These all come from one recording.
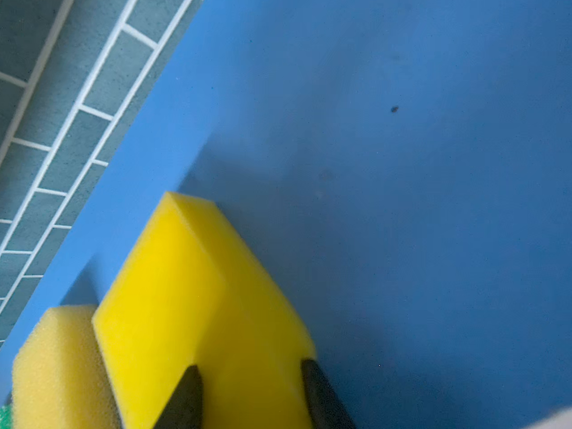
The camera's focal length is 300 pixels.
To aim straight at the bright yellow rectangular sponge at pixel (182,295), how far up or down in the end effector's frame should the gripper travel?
Up 0.7 inches.
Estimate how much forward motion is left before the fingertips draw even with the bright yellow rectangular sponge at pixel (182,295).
0.6 inches.
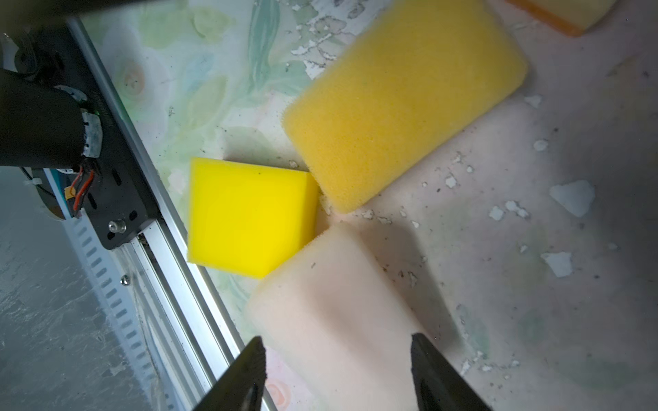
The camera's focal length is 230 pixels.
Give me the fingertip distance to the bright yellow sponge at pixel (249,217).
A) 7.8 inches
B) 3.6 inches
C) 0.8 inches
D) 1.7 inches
B
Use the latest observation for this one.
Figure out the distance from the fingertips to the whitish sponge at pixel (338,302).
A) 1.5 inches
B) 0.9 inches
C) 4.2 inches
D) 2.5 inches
A
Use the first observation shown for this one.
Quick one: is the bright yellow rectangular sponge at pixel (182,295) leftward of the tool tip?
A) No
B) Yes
B
